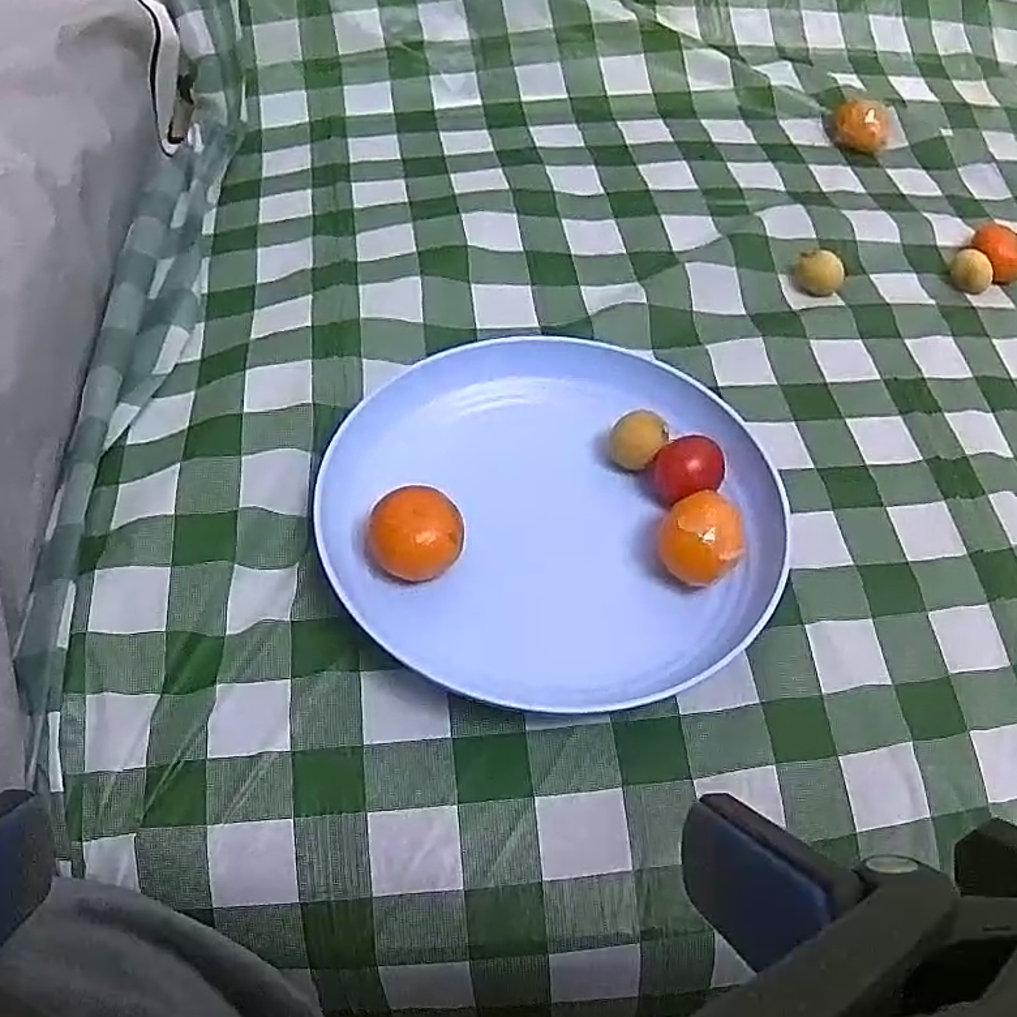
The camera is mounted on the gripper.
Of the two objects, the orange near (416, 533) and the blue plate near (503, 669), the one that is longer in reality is the blue plate.
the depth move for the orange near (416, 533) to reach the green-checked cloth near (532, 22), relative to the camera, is farther
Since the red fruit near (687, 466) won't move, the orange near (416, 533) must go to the right in the image to meet it.
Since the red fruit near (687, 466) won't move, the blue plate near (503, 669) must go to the right in the image to meet it.
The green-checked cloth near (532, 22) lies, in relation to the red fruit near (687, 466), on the left side of it in the image.
